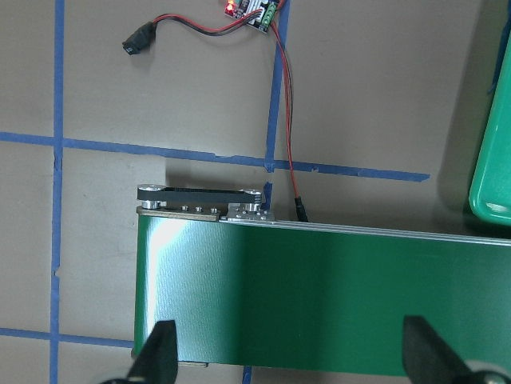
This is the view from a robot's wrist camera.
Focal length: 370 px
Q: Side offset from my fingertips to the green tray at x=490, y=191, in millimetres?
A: Right 251 millimetres
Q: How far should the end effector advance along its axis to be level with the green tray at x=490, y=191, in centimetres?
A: Approximately 26.8 centimetres
